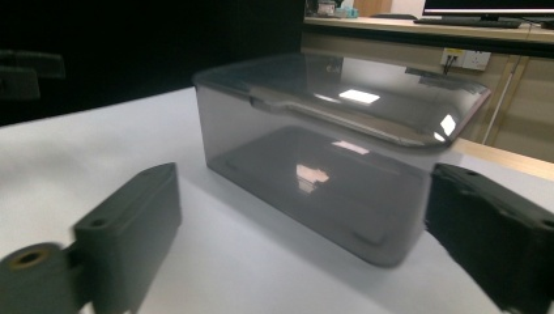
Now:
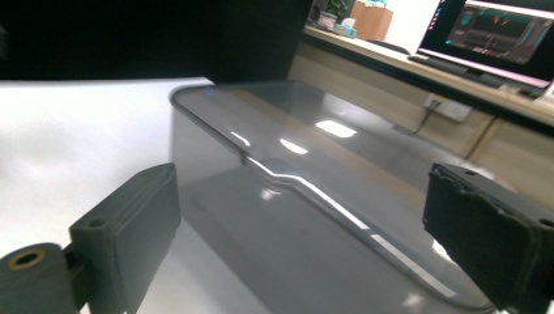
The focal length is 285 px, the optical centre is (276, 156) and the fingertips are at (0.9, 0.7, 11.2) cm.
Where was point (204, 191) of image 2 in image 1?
[237, 156]
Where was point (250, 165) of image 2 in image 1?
[259, 106]
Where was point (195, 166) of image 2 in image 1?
[224, 137]
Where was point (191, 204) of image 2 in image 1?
[227, 167]
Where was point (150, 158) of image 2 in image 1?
[188, 144]
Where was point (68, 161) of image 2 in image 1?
[125, 155]
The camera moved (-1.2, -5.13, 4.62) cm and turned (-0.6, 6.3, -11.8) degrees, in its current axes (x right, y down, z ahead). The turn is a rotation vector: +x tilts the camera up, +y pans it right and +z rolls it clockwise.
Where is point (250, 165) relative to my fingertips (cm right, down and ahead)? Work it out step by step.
In image 1: (259, 106)
Lens distortion: small
Without the rotation = (259, 106) rotated by (0.6, -6.3, 11.8) degrees = (238, 97)
Disparity in y = 97 − 165 = -68 px
Pixels from centre = 97 − 156 = -59 px
Depth = (focal length × move down − pixels from centre × move ahead) ÷ disparity = (285 × (-5.13) − (-59) × 4.62) ÷ (-68) = (-1462.05 − (-272.58)) ÷ (-68) = -1189.47 ÷ (-68) = 17.5 cm
Right of the camera = (x − centre x) × depth ÷ focal length = (250 − 276) × 17.5 ÷ 285 = -1.6 cm
Down from the camera = (y − centre y) × depth ÷ focal length = (165 − 156) × 17.5 ÷ 285 = 0.6 cm
Offset = (right, down, depth) − fingertips = (-1.6, 0.6, 17.5) − (0.9, 0.7, 11.2) = (-2.5, -0.1, 6.3) cm
Would the fingertips close on that exact spot? no
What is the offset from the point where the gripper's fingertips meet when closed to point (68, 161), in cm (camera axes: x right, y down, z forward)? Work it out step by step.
In image 1: (125, 155)
Lens distortion: small
Without the rotation = (125, 155) rotated by (0.6, -6.3, 11.8) degrees = (86, 116)
Disparity in y = 116 − 161 = -45 px
Pixels from centre = 116 − 156 = -40 px
Depth = (focal length × move down − pixels from centre × move ahead) ÷ disparity = (285 × (-5.13) − (-40) × 4.62) ÷ (-45) = (-1462.05 − (-184.8)) ÷ (-45) = -1277.25 ÷ (-45) = 28.4 cm
Right of the camera ≈ -21.0 cm
Down from the camera ≈ 0.5 cm
Offset = (right, down, depth) − fingertips = (-21.0, 0.5, 28.4) − (0.9, 0.7, 11.2) = (-21.9, -0.2, 17.2) cm
Would the fingertips close on that exact spot? no
